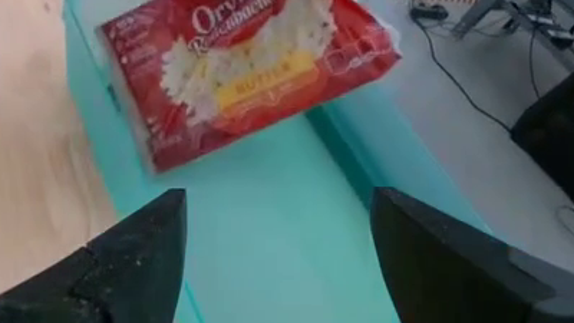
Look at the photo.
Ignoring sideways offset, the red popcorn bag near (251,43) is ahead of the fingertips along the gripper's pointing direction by 18 cm.
